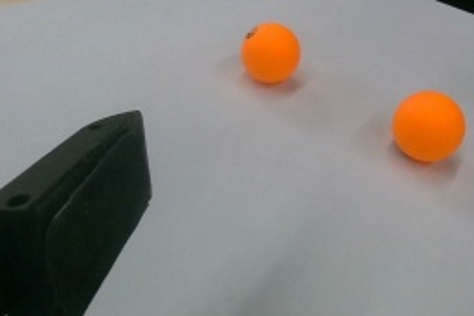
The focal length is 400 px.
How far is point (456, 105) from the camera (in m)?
0.22
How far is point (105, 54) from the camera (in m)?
0.28
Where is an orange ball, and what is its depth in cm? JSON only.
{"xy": [428, 122], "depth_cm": 21.2}
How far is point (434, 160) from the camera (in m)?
0.22
